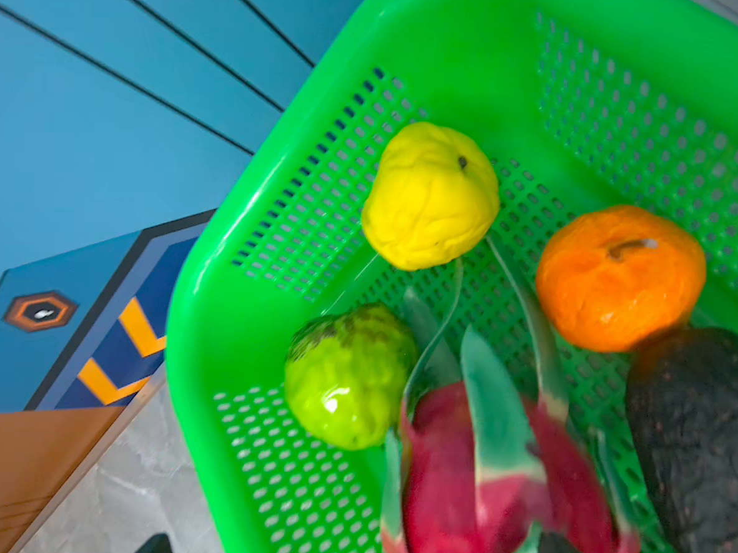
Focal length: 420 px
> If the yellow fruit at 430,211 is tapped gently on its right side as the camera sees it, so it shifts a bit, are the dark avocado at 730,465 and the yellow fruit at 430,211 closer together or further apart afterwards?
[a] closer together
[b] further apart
[b] further apart
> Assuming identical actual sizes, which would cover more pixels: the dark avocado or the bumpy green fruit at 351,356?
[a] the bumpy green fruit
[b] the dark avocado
[b] the dark avocado
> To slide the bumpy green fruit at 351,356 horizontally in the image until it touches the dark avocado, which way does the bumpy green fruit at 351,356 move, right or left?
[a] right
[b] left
[a] right
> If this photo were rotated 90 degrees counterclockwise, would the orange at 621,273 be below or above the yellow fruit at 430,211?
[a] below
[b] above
[b] above
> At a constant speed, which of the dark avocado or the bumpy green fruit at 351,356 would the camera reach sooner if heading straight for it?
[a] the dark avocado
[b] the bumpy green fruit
[a] the dark avocado
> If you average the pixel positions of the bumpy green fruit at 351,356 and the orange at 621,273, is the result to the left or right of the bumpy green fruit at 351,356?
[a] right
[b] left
[a] right
